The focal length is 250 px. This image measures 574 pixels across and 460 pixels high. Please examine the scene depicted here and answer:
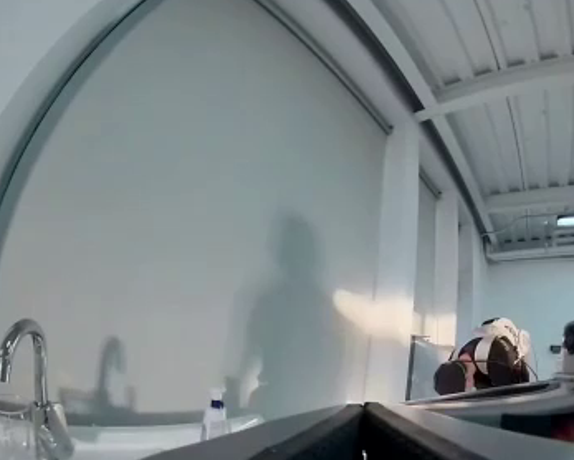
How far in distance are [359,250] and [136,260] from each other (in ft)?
3.150

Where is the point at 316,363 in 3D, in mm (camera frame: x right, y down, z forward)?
(100, 539, 921)

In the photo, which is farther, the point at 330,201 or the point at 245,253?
the point at 330,201

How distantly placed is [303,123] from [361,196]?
47.9 cm

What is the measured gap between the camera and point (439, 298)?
5.690ft

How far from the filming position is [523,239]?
261.5cm

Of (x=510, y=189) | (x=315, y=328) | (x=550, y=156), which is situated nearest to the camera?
(x=315, y=328)

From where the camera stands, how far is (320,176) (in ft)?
3.745

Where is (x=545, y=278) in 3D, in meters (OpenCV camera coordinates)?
(3.400, 0.474, 2.152)

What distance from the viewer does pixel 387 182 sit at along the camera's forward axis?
1.490m

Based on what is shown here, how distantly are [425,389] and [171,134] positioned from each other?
7.447 feet

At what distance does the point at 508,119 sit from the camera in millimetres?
1457

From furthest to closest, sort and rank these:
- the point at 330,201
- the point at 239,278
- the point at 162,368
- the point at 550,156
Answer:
the point at 550,156
the point at 330,201
the point at 239,278
the point at 162,368

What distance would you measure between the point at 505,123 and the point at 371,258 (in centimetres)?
164.8

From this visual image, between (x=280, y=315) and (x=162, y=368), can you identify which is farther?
(x=280, y=315)

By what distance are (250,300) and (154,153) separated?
521 mm

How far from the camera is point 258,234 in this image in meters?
0.888

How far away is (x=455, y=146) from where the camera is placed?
1699 mm

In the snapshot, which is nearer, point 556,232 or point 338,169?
point 338,169

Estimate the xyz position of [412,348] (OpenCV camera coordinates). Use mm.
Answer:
(1014, 969, 1714)

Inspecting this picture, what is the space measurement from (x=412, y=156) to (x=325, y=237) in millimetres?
923

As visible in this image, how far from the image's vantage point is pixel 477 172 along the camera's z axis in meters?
2.085

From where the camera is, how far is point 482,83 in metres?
1.243
